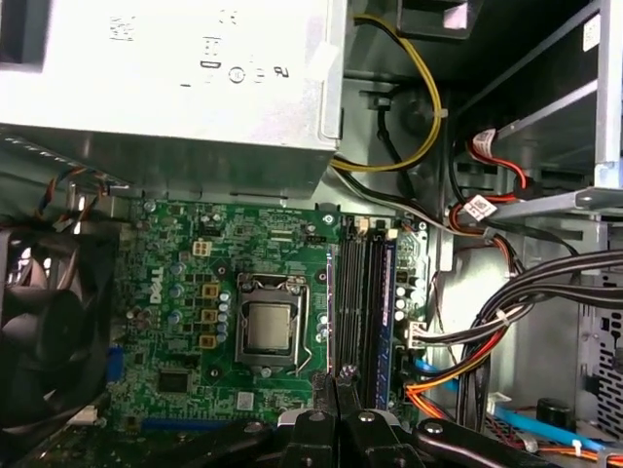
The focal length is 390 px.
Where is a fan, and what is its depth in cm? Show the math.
Pixel: (54, 275)
Edges: (57, 233), (57, 427)
Span in the image = 427 - 233 = 194 px
Real span ≈ 9.4 cm
Depth = focal length * real span / span in the image = 390 * 9.4 / 194 = 18.9 cm
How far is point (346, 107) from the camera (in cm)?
30.6
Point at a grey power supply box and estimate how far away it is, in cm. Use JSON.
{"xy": [200, 97], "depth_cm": 14.7}
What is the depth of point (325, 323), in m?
0.286
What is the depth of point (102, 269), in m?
0.222
